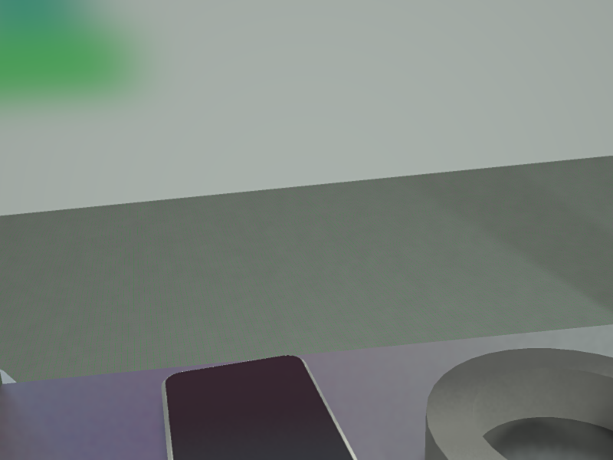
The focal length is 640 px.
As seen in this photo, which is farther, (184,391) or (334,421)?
(184,391)

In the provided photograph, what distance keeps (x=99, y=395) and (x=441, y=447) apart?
0.552 ft

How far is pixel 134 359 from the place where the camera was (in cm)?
254.2

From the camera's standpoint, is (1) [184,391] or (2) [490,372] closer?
(2) [490,372]

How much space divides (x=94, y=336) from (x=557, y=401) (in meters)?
2.696

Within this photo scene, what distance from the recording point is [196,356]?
8.358 ft

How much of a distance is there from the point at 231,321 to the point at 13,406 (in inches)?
100.96

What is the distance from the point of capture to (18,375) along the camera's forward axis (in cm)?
246.2

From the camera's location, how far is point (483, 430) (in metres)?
0.266

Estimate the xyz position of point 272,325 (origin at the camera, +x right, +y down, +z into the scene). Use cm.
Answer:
(-14.8, 41.4, 278.7)

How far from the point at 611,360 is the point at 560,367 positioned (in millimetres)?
24

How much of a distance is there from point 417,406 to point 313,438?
0.189 feet

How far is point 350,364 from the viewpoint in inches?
12.85

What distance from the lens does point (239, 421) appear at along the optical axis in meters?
0.269

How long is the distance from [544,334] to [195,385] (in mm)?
188

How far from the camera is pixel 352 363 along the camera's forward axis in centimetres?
32.7

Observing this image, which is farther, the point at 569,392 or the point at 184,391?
the point at 184,391

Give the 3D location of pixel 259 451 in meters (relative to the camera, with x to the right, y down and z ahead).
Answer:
(-0.018, 0.086, 0.250)

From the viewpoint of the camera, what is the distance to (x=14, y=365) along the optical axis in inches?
99.85

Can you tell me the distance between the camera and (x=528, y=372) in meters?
0.271

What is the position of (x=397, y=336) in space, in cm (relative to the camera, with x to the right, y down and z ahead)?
(37.4, 44.0, 264.5)
